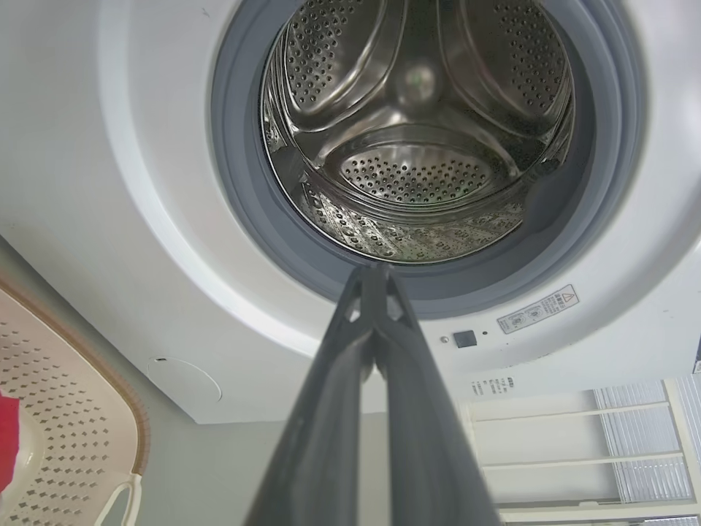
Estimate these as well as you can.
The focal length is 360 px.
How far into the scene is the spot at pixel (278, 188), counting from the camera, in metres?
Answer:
Roughly 0.419 metres
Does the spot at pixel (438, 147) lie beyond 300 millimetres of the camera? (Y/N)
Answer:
Y
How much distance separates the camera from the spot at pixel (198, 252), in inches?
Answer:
Roughly 15.3 inches
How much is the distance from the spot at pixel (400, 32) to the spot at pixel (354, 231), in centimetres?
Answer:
Roughly 34.2 centimetres
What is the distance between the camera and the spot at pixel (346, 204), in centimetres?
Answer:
Roughly 72.9 centimetres
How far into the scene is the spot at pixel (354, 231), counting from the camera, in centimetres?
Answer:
Roughly 68.7 centimetres
